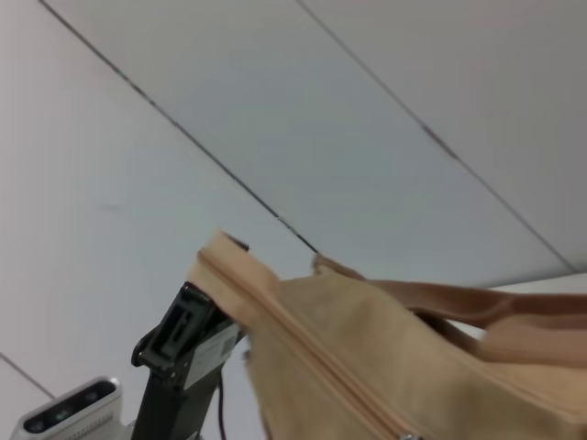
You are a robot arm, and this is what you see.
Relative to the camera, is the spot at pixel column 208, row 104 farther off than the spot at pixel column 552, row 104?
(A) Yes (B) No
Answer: A
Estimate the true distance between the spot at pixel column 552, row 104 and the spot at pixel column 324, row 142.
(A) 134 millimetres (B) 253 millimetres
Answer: B
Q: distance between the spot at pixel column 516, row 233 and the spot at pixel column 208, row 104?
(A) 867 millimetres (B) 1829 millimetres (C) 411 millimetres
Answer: C
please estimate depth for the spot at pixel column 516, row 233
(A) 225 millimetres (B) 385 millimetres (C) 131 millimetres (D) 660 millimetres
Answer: D
